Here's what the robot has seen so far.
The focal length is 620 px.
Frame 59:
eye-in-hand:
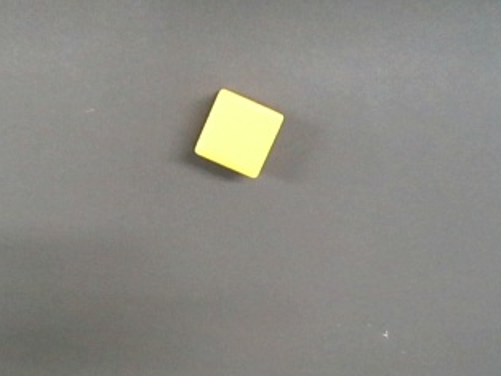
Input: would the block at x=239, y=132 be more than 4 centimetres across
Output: yep
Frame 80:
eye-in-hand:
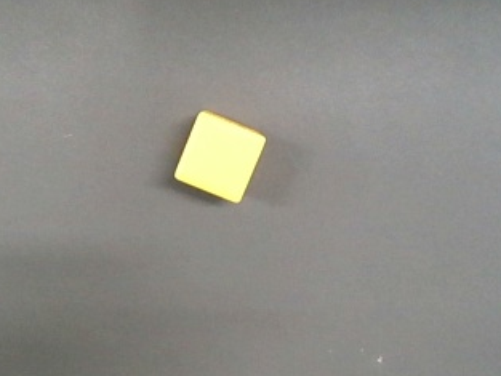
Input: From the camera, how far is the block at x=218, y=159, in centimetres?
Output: 43.3 centimetres
